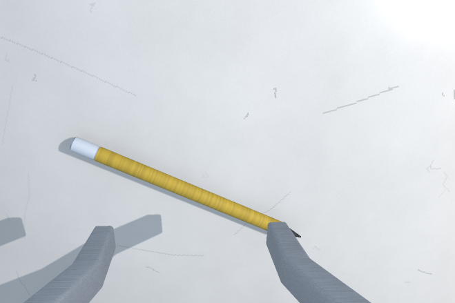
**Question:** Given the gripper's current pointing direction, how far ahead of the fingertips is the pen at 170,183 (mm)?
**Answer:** 46 mm

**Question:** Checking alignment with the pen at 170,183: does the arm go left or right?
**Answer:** left

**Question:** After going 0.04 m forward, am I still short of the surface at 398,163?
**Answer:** yes

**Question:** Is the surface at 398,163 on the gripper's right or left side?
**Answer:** right

